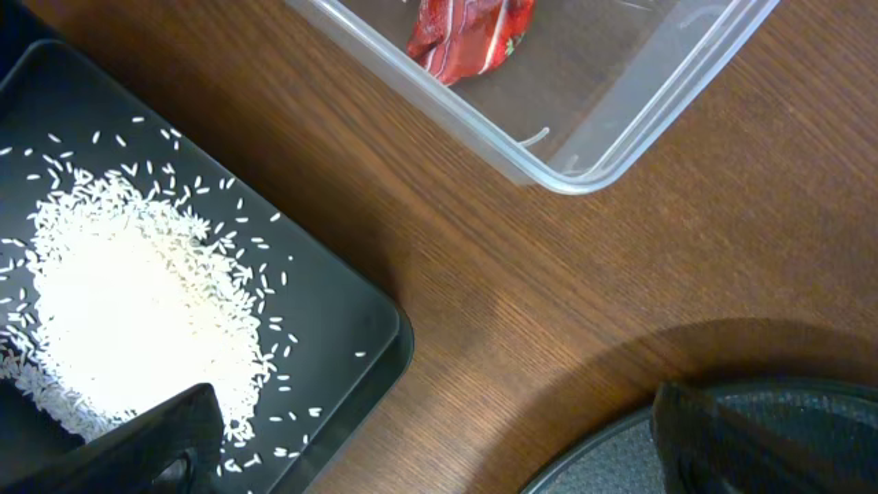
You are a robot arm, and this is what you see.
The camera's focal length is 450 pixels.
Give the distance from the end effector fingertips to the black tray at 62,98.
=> 271 mm in a straight line.
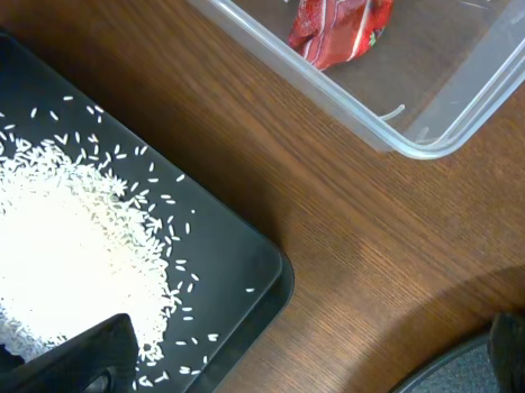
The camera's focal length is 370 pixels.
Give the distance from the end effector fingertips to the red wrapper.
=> 181 mm in a straight line.
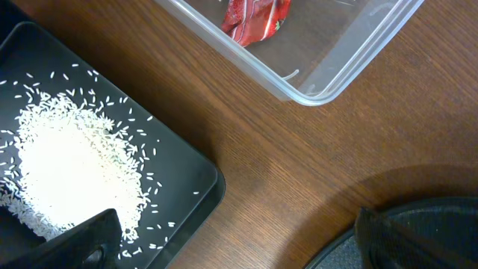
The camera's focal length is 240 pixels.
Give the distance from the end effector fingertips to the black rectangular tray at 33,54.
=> 270 mm in a straight line.
